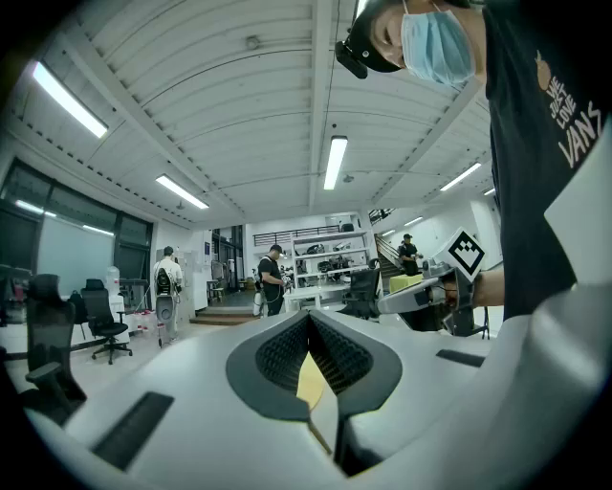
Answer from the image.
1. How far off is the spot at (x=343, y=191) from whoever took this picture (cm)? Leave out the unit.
366.5
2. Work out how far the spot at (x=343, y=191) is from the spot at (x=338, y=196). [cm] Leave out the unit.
26.0
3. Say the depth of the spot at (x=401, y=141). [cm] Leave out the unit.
192.3
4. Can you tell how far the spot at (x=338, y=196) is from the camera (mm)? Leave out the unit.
3905
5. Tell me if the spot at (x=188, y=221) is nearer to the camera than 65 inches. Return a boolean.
false
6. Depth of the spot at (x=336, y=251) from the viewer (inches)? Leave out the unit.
138.2
